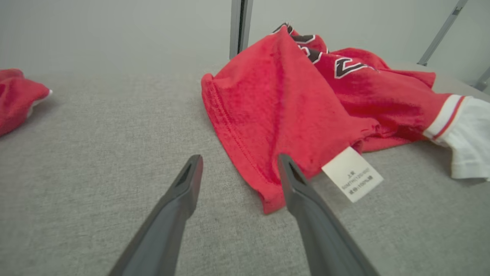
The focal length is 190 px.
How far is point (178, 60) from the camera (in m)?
0.650
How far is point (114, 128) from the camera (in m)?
0.187
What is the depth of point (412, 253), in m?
0.130
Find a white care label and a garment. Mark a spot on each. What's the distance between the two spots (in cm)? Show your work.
White care label: at (349, 171), depth ~ 13.1 cm
Garment: at (300, 106), depth ~ 17.7 cm
Difference across the image ~ 5.9 cm
Depth difference = 17.7 - 13.1 = 4.6 cm
Total distance = sqrt(difference across the image**2 + depth difference**2) = sqrt(5.9**2 + 4.6**2) = 7.5 cm
